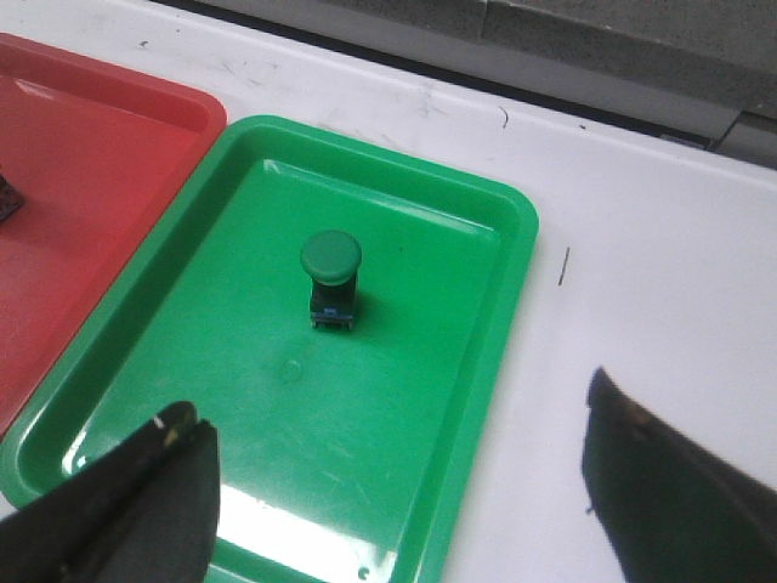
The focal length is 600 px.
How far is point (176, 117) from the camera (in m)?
0.508
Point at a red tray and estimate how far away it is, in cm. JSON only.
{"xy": [103, 140], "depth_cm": 50.3}
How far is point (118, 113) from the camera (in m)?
0.520
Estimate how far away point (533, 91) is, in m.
0.556
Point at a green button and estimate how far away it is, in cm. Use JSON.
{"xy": [330, 255], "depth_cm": 36.6}
